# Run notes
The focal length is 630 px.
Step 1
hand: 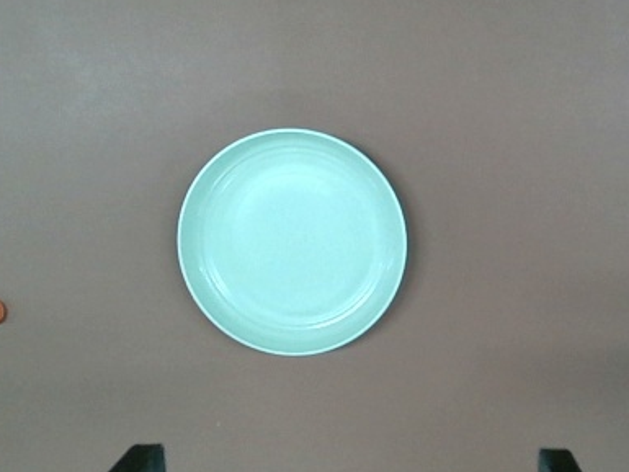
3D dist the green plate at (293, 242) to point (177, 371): 7 in
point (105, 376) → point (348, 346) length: 9 in
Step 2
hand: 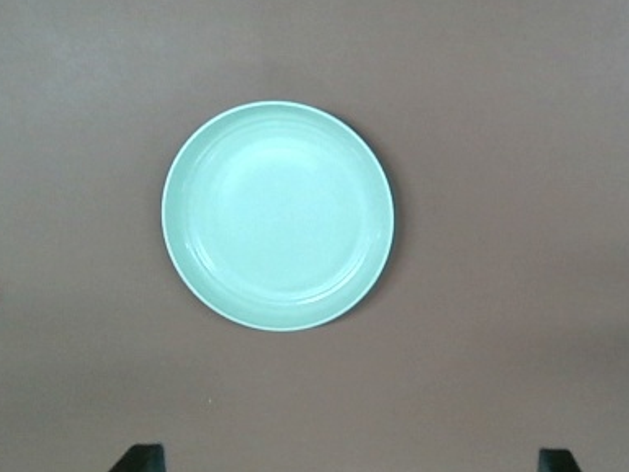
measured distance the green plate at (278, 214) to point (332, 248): 2 in
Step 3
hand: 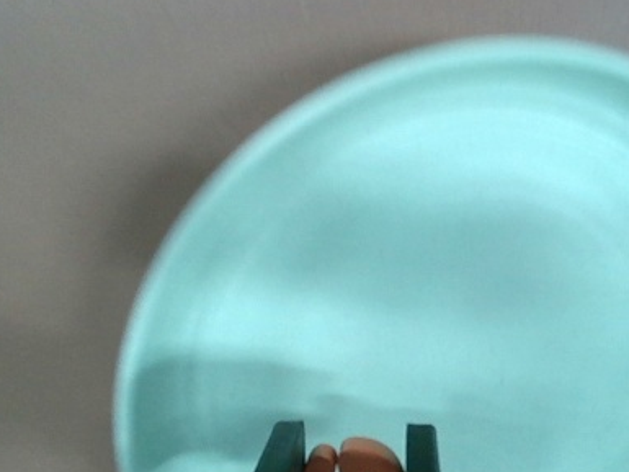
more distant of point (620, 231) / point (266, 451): Point (620, 231)
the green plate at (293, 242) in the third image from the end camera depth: 23 in
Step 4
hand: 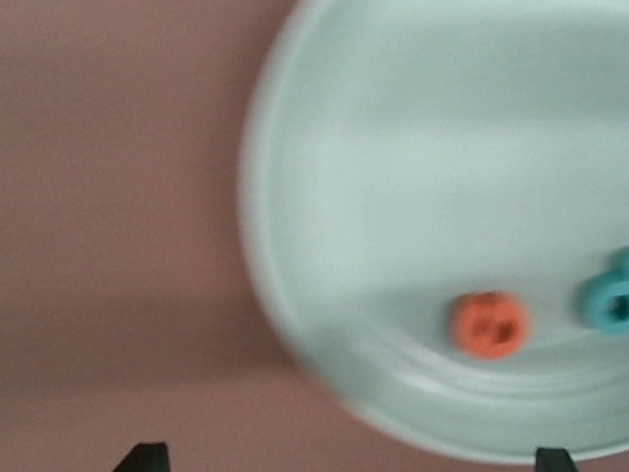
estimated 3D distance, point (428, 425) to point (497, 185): 4 in
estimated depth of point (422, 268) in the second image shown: 22 in
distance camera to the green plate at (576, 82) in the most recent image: 7 in
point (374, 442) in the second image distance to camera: 24 in
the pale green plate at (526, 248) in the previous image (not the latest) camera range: 7 in
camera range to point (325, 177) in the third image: 7 in
